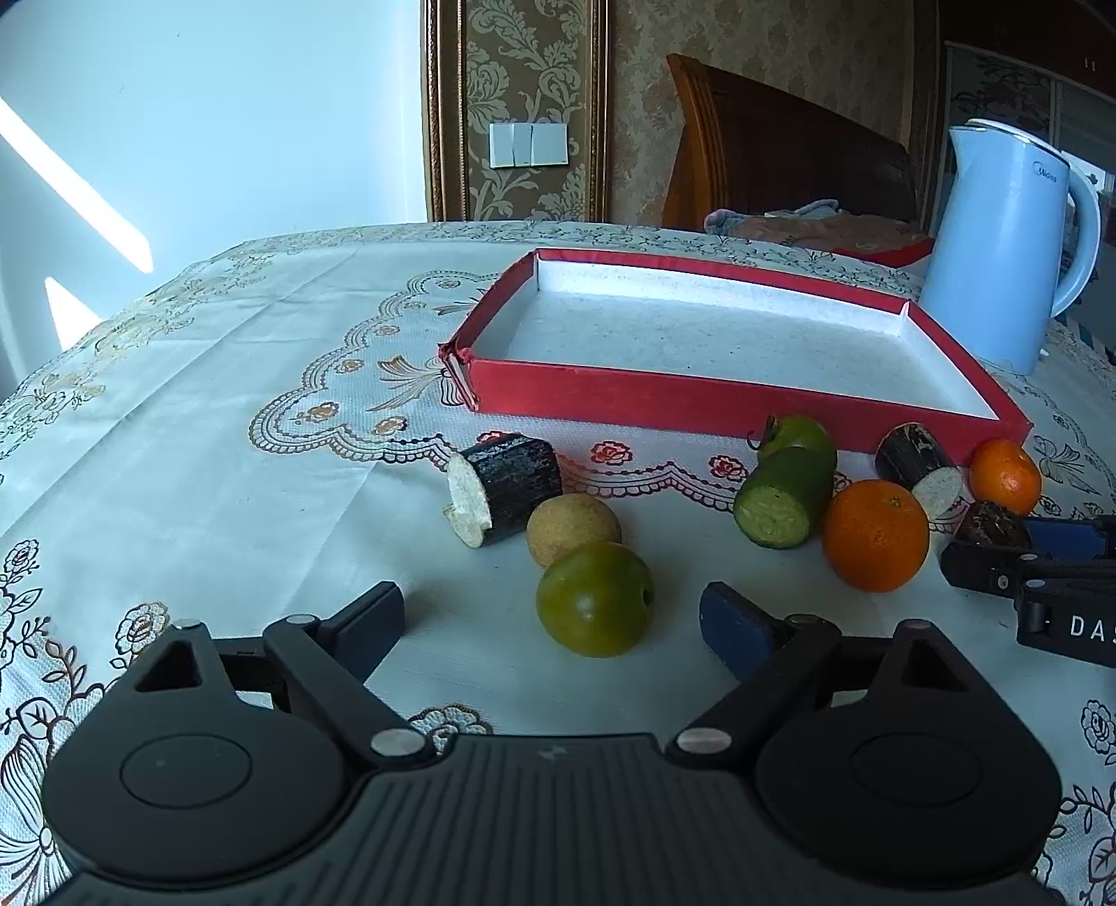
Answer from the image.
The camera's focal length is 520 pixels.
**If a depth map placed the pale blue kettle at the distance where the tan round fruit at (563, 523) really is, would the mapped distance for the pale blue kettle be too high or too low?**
too low

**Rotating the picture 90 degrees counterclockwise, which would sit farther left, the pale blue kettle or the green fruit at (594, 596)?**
the pale blue kettle

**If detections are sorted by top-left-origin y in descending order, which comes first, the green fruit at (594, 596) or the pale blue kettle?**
the green fruit

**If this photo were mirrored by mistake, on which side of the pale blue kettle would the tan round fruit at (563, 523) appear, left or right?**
right

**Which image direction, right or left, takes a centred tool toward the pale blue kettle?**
right

